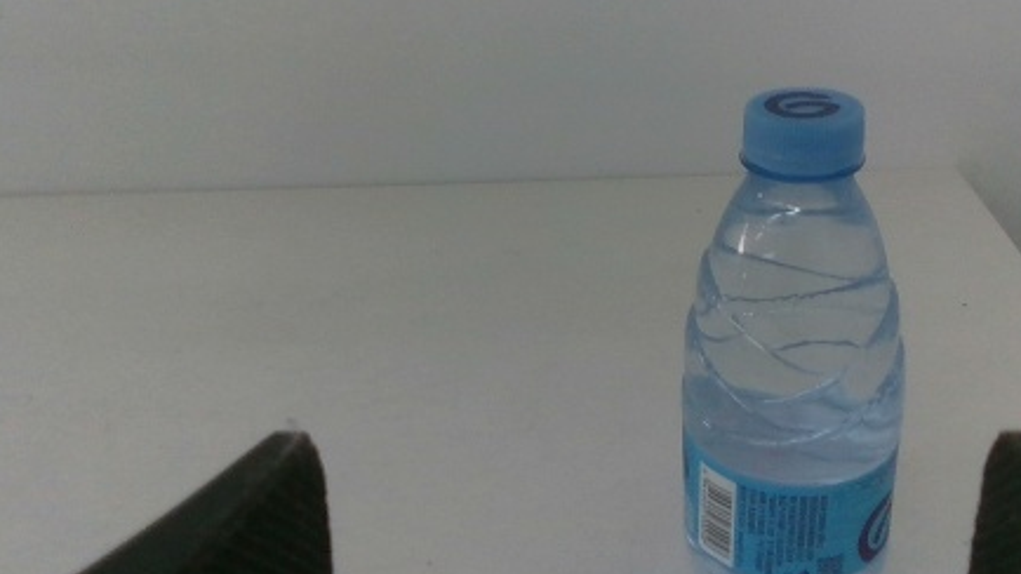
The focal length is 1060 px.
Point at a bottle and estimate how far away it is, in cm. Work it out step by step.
Position in the image: (791, 332)
Edge pixels: (688, 359), (902, 359)
Size in the image = 902 − 688 = 214 px
Actual size ≈ 5.8 cm
Distance = focal length × actual size / size in the image = 1060 × 5.8 / 214 = 28.7 cm
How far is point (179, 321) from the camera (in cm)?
50.8
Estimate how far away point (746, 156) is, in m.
0.27
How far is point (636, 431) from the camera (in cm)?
42.1
